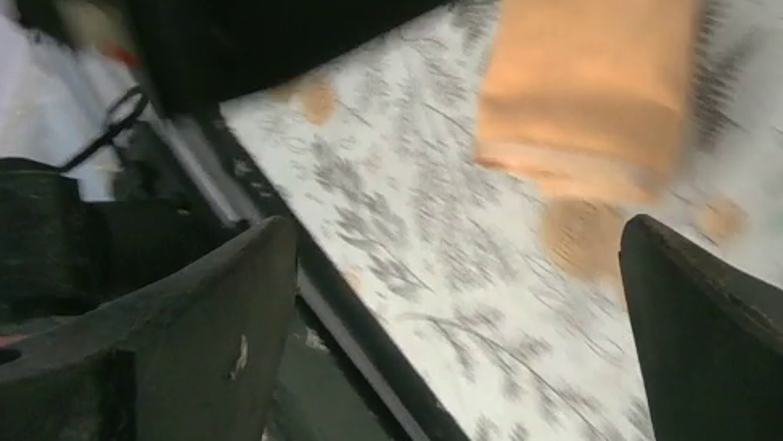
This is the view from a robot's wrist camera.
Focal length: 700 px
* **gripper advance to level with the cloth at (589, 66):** 11.4 cm
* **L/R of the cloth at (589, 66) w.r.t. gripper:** right
